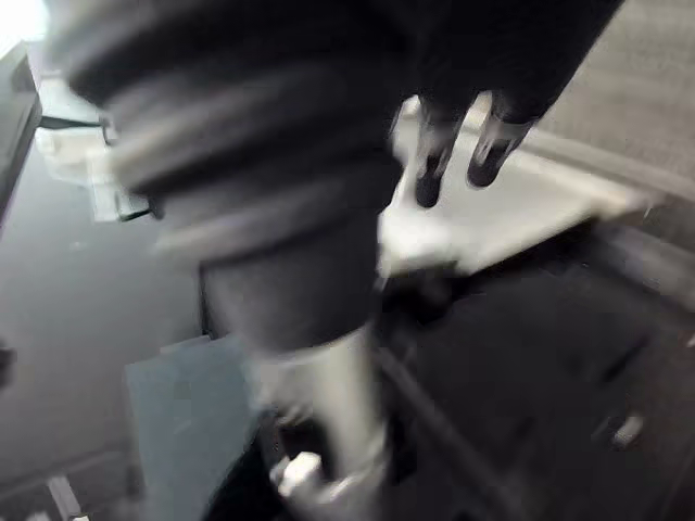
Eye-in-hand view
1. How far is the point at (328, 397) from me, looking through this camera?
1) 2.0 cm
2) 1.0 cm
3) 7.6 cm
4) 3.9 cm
3
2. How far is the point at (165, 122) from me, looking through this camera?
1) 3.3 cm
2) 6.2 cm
2
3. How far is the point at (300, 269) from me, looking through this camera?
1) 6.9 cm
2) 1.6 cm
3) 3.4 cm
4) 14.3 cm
1
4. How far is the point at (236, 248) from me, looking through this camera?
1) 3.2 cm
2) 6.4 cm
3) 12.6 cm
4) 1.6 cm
2
